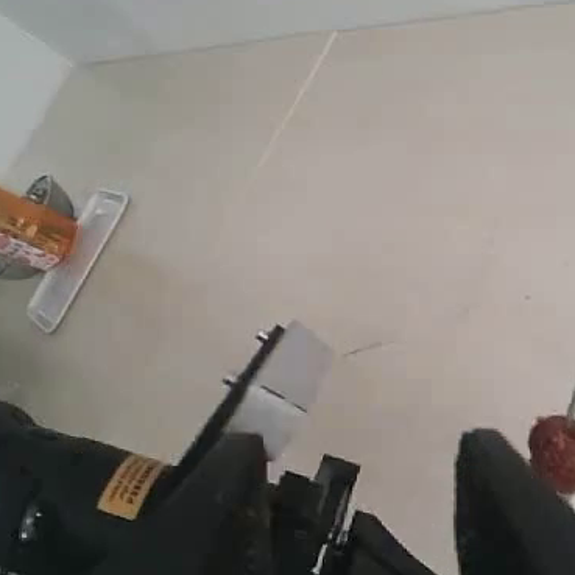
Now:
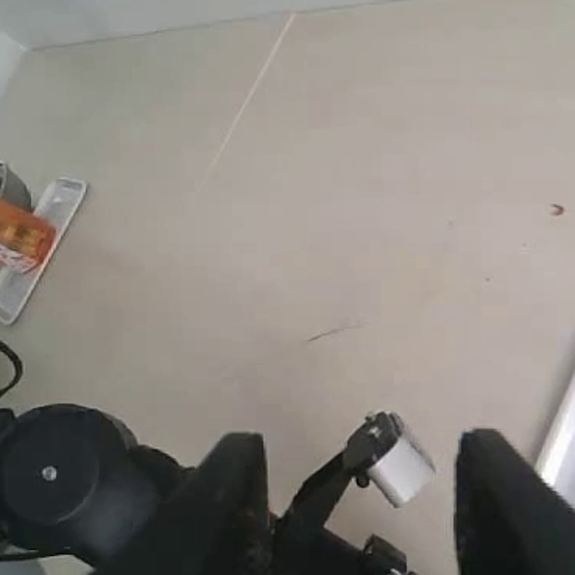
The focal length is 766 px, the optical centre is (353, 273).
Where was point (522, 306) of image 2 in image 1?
[562, 325]
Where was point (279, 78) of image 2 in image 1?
[320, 95]
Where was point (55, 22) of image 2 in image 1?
[102, 38]
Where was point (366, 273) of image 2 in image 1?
[404, 289]
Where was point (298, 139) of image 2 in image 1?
[337, 155]
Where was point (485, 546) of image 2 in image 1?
on the gripper
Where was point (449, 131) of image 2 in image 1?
[490, 149]
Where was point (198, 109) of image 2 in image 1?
[239, 125]
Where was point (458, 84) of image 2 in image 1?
[500, 103]
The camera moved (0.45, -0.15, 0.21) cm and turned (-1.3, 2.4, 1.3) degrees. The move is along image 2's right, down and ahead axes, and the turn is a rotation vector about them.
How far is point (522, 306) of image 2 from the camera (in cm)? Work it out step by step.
Match in image 1: (562, 325)
Lens distortion: small
Corrected for the turn = (562, 325) rotated by (1.3, -2.4, -1.3) degrees = (529, 303)
Parallax in x = 529 - 522 = 7 px, too small to triangulate
Depth ~ 51.9 cm
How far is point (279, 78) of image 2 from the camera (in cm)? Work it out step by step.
Match in image 1: (320, 95)
Lens distortion: small
Corrected for the turn = (320, 95) rotated by (1.3, -2.4, -1.3) degrees = (283, 77)
Parallax in x = 283 - 279 = 4 px, too small to triangulate
Depth ~ 92.7 cm
